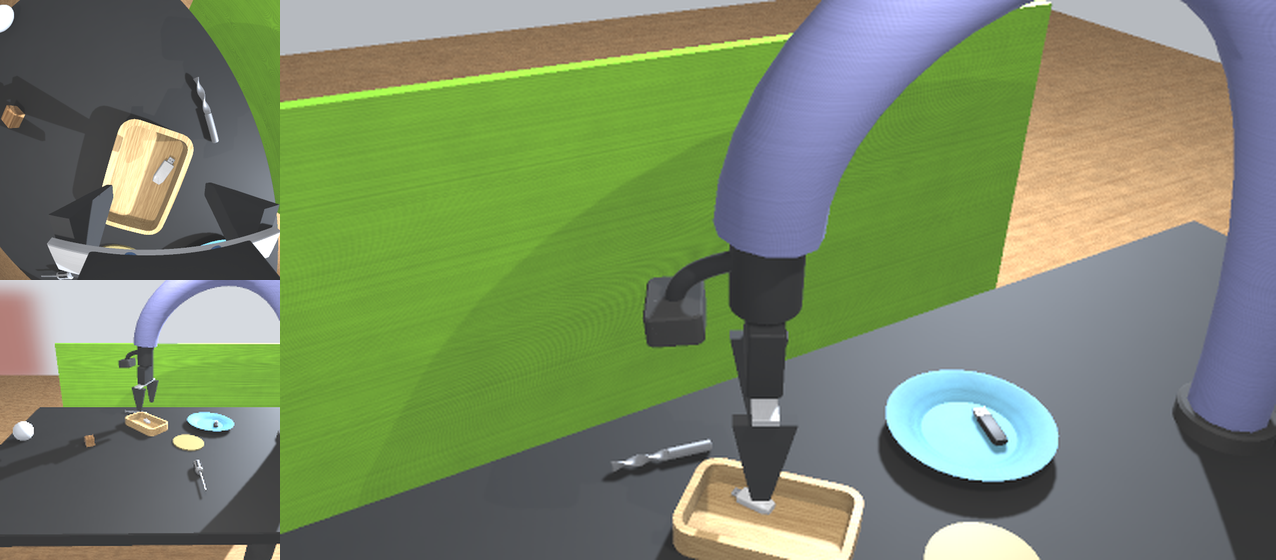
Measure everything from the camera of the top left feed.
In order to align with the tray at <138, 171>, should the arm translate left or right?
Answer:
Left, judging by the image.
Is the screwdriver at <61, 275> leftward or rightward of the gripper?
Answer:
Left for the screwdriver at <61, 275>.
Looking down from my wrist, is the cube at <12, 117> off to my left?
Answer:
yes
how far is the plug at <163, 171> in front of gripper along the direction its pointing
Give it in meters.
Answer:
Looks like 0.054 m.
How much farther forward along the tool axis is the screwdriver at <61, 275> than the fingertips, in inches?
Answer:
About 1.6 in, forward only.
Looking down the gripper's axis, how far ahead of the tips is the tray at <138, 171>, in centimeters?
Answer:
Still 6.1 cm.
